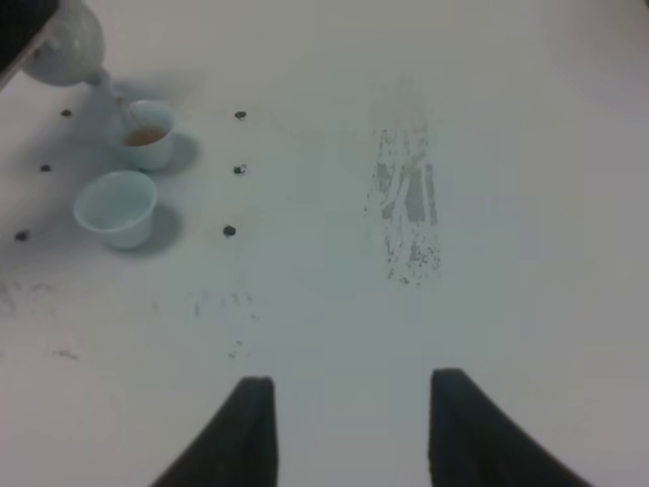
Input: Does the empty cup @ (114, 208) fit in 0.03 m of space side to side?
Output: no
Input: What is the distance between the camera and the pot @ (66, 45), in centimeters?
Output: approx. 47.0 cm
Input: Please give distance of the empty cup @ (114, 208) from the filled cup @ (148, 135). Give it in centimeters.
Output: approx. 7.4 cm
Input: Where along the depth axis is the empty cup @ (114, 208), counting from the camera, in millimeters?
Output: approx. 469 mm
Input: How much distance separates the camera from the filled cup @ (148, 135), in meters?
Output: approx. 0.505 m
